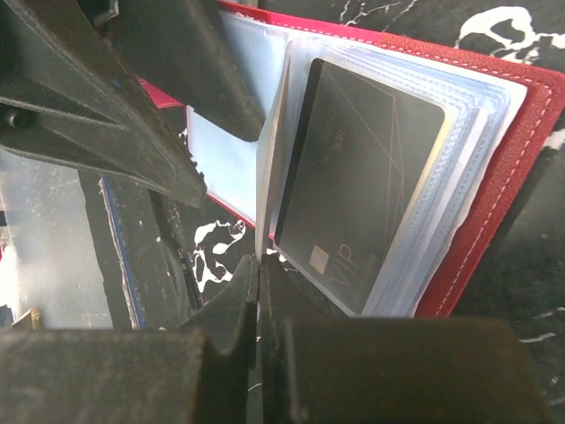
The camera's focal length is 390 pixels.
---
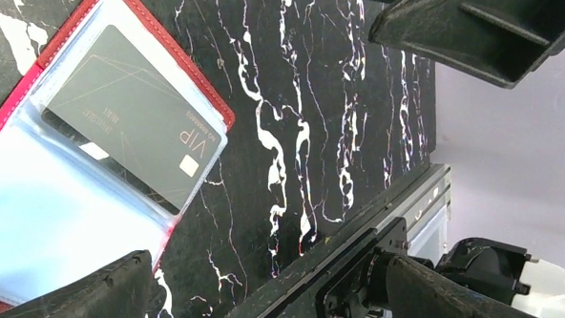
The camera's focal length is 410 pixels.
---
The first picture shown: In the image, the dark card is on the right.
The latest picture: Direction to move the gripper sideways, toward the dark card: left.
